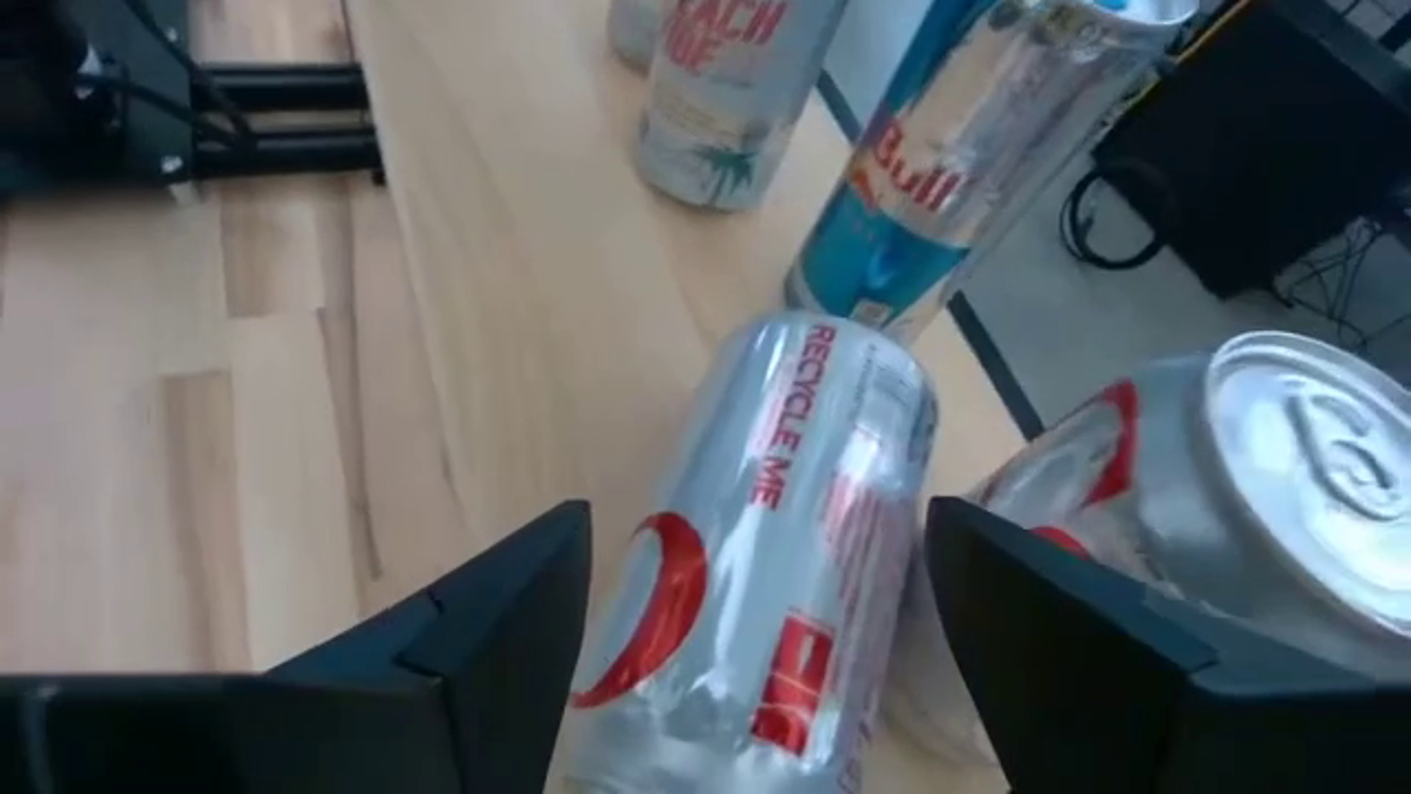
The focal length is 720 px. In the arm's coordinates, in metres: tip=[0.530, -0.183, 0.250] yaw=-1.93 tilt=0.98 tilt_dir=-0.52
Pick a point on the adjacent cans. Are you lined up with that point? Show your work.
Adjacent cans: pixel (971, 155)
Where the gripper would land if lowered straight down: (708, 600)
Error right in the picture ≈ 0.061 m
Error up in the picture ≈ 0.110 m
Picture right, in the arm's axes = (cos(yaw), sin(yaw)) = (cos(-1.93), sin(-1.93)) = (-0.352, -0.936)
Picture up, in the arm's axes = (-sin(yaw), cos(yaw)) = (0.936, -0.352)
Move = error right × picture right + error up × picture up = 0.061 × (-0.352, -0.936) + 0.110 × (0.936, -0.352) = (0.081, -0.096) m
Target = tip + move = (0.530, -0.183) + (0.081, -0.096) = (0.611, -0.279) m
Length of the move = √(0.081² + (-0.096)²) = 0.126 m
Lined up (within 0.02 m)? 0.126 ≥ 0.02, so no
